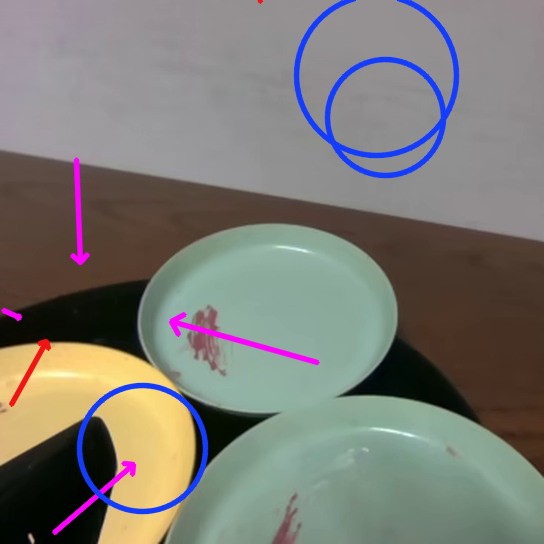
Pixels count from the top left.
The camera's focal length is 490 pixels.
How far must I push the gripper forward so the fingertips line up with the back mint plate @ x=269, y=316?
Something like 25.4 centimetres.
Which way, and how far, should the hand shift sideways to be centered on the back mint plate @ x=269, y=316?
Should be 5.5 centimetres left.
